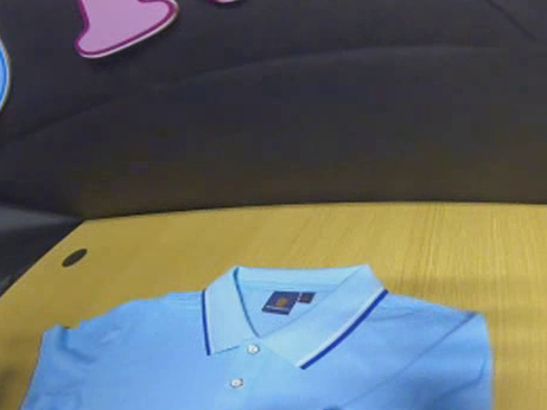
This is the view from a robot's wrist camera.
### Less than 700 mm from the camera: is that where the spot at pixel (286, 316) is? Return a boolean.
true

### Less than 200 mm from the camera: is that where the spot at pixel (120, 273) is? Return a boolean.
false

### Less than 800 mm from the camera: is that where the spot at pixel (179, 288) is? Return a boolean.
true

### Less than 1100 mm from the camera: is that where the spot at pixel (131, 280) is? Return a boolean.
true

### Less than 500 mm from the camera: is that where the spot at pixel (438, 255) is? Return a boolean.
true

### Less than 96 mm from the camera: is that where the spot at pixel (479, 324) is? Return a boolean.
false

